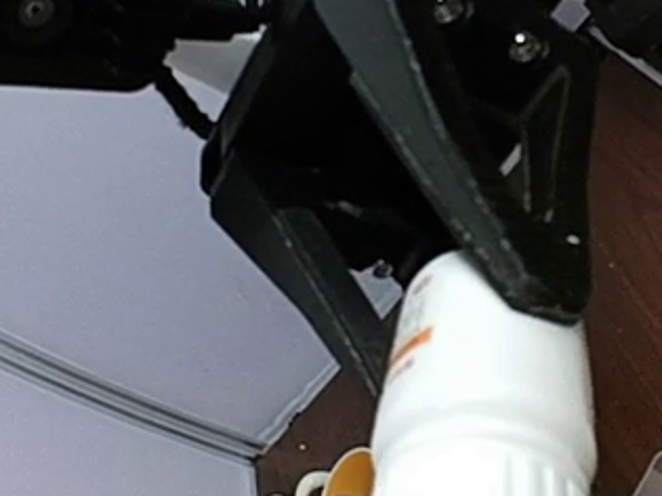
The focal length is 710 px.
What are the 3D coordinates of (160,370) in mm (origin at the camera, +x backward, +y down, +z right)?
(-929, 165, -230)

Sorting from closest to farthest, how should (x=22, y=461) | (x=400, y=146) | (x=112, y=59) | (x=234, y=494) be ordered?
1. (x=400, y=146)
2. (x=112, y=59)
3. (x=22, y=461)
4. (x=234, y=494)

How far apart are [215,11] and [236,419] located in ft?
2.94

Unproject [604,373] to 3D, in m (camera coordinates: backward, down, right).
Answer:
(-0.516, 0.101, 0.208)

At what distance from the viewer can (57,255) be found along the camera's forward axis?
81.7 centimetres

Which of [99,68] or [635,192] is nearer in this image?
[99,68]

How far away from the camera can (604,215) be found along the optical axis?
0.59 metres

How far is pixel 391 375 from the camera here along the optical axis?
106mm

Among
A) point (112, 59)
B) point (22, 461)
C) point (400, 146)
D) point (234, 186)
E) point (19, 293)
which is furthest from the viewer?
point (19, 293)

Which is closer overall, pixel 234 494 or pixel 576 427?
pixel 576 427

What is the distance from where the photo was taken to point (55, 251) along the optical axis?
2.669 feet

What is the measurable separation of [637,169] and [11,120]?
25.19 inches

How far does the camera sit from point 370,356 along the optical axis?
130 millimetres

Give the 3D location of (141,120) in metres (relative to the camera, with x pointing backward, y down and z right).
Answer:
(-0.736, -0.130, -0.205)

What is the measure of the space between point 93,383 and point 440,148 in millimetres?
895

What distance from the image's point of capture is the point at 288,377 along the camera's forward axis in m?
0.96

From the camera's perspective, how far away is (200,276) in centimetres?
85.2

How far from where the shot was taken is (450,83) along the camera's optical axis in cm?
11.9

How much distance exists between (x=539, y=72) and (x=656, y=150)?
48.2cm

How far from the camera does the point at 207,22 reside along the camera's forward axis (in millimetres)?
154

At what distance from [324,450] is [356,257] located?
2.274 ft

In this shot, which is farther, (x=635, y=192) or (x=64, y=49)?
(x=635, y=192)

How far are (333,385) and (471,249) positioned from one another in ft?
2.54
